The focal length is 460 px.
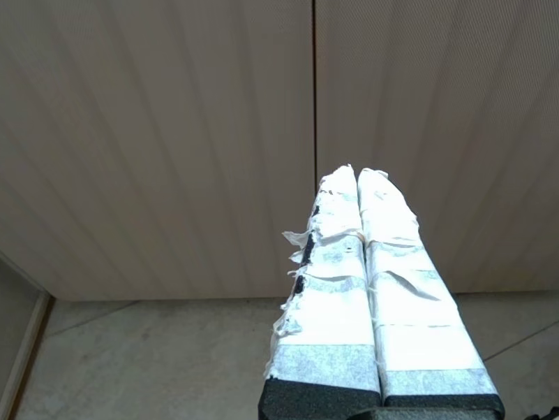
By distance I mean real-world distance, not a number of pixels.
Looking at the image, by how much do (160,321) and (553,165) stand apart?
2.139ft

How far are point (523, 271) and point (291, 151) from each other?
1.480ft

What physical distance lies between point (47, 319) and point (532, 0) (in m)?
0.849

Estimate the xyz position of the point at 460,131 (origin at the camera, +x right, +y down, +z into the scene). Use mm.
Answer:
(171, -74, 417)

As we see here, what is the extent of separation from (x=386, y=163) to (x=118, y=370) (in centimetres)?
57.2

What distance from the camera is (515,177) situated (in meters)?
0.474

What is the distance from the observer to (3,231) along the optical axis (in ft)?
1.961

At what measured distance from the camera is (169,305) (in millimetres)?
825

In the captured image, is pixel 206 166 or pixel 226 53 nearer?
pixel 226 53

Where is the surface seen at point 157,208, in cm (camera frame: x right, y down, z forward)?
(-13.9, -0.1, 53.8)

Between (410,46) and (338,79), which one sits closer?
(410,46)

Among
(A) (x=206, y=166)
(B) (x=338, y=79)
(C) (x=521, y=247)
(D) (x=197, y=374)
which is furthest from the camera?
(D) (x=197, y=374)

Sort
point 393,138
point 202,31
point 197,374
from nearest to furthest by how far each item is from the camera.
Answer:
point 202,31 < point 393,138 < point 197,374

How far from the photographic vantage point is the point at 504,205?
52.1cm

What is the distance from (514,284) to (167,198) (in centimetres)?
55.7

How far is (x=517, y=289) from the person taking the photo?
0.725 meters

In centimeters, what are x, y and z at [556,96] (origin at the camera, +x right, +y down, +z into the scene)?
(24.2, -10.0, 37.7)

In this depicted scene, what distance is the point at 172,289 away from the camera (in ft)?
2.406

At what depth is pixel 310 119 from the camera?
41.0cm

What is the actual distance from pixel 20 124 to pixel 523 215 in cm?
55.2

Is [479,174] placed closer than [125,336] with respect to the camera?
Yes

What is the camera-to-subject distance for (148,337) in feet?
2.596

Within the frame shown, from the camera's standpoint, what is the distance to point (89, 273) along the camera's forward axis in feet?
2.262
